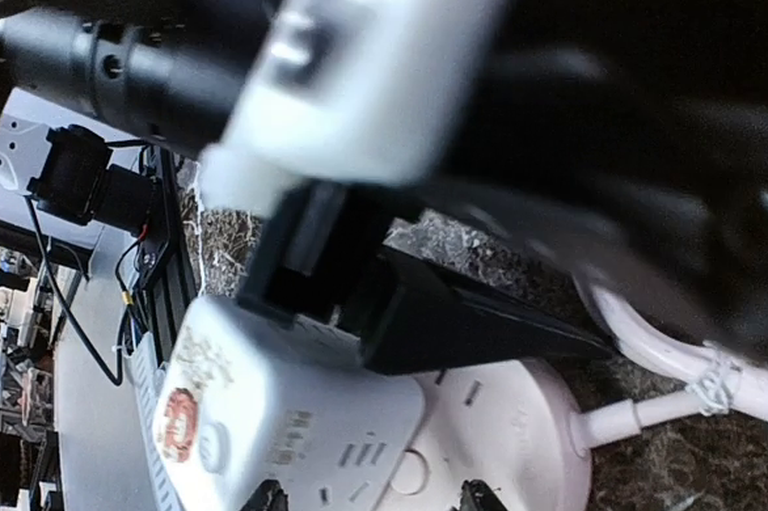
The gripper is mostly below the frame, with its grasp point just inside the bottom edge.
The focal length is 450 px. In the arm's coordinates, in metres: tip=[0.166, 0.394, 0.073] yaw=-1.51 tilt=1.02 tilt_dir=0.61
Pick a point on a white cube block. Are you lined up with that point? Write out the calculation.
White cube block: at (283, 405)
Spot straight below the gripper: (455, 486)
Gap right in the picture ≈ -0.011 m
Gap up in the picture ≈ 0.022 m
Picture right, in the arm's axes = (cos(yaw), sin(yaw)) = (cos(-1.51), sin(-1.51)) = (0.061, -0.998)
Picture up, in the arm's axes = (-sin(yaw), cos(yaw)) = (0.998, 0.061)
Move = gap right × picture right + gap up × picture up = -0.011 × (0.061, -0.998) + 0.022 × (0.998, 0.061) = (0.021, 0.012) m
Goal = tip + move = (0.166, 0.394) + (0.021, 0.012) = (0.187, 0.406) m
Distance to move = √(0.021² + 0.012²) = 0.024 m
Lined up (within 0.02 m)? 0.024 ≥ 0.02, so no
